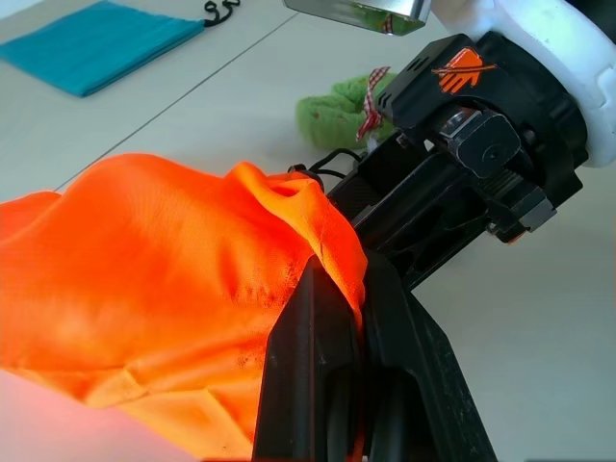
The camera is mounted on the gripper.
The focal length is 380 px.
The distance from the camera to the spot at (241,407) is 10.9 cm.
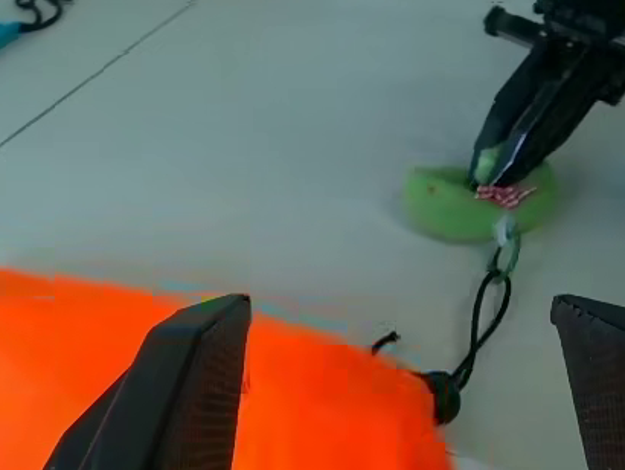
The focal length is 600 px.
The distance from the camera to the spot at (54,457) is 6.6 cm.
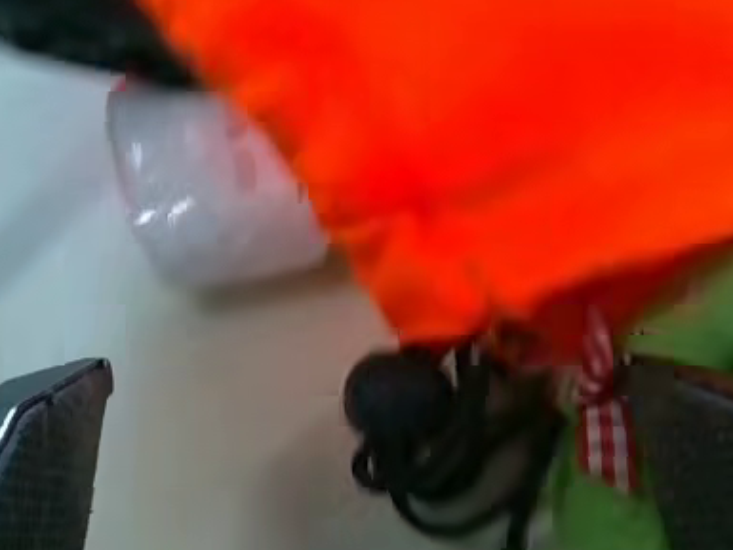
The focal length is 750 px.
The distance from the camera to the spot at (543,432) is 11.9 cm.
